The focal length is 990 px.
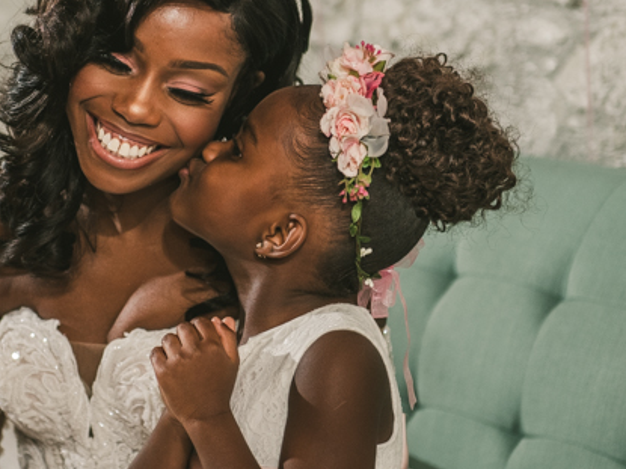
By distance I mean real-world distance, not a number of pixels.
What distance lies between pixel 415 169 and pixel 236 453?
0.39 metres

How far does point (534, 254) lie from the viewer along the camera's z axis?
1820 mm

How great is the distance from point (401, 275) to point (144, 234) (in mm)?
695

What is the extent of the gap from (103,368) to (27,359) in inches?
4.4

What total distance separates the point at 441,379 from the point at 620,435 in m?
0.39

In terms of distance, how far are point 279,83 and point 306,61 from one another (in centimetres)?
107

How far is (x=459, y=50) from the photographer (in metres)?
2.21

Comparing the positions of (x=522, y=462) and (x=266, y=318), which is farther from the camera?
(x=522, y=462)

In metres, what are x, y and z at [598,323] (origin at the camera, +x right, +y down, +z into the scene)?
(0.46, 0.14, 1.68)

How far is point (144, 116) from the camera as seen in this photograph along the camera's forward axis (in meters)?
1.24

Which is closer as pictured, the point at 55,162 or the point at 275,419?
the point at 275,419

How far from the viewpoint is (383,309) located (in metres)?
1.31

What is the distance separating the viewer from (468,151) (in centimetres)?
118

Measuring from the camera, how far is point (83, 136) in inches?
52.2

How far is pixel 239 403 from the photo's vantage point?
1238 millimetres

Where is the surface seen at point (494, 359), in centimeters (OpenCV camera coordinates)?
(32, 22, 183)

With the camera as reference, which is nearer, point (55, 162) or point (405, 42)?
point (55, 162)

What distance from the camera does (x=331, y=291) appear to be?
4.21 feet

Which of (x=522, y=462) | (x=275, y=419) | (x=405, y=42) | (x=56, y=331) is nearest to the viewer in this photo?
(x=275, y=419)

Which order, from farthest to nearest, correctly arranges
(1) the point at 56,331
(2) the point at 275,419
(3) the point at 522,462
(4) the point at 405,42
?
(4) the point at 405,42 > (3) the point at 522,462 > (1) the point at 56,331 > (2) the point at 275,419

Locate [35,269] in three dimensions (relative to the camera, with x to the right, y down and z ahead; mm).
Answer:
(-418, 53, 1462)

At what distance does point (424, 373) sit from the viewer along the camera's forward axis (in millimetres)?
1957

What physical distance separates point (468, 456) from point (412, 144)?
86 centimetres
